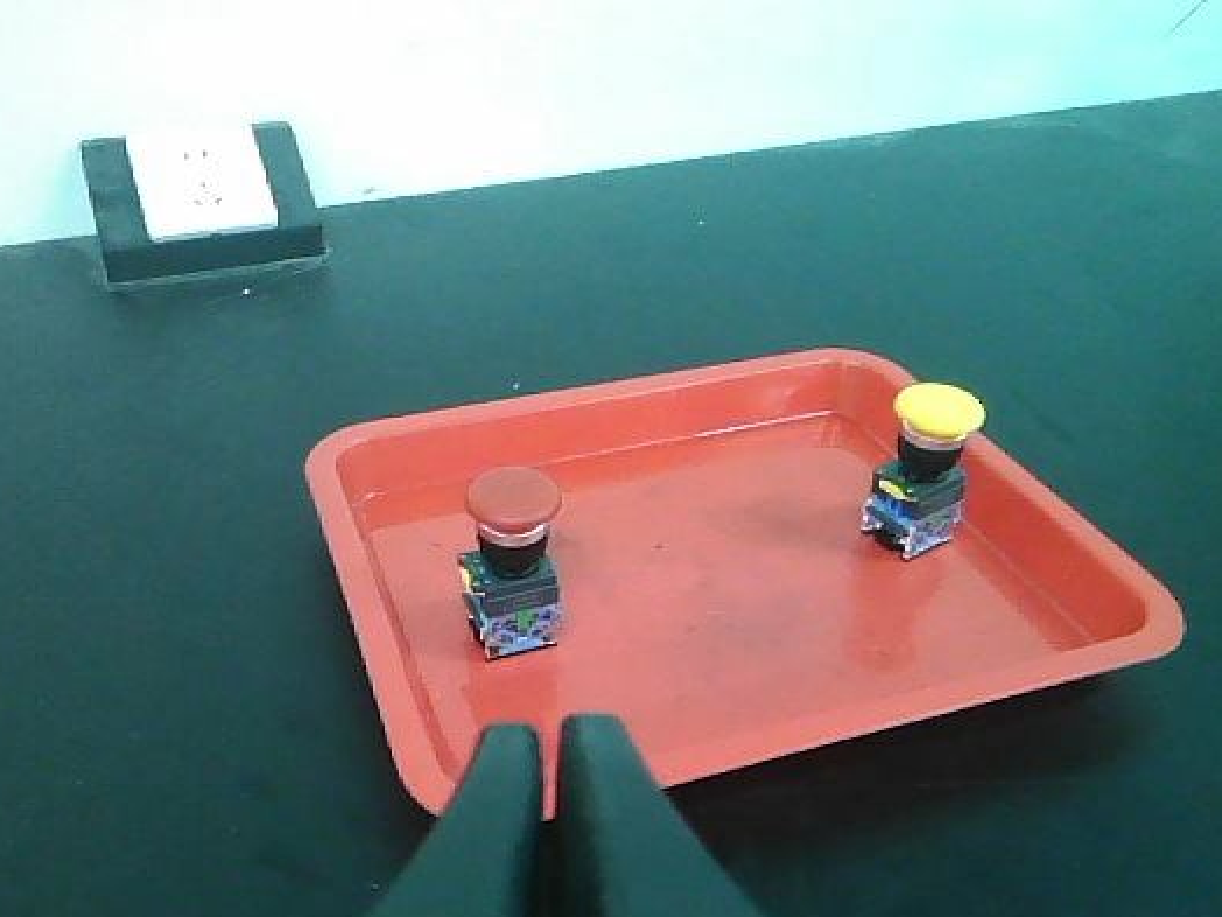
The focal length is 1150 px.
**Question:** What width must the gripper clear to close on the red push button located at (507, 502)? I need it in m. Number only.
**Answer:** 0.037

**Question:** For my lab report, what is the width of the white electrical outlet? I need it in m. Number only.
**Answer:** 0.086

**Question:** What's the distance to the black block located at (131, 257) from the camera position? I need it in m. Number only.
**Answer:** 0.769

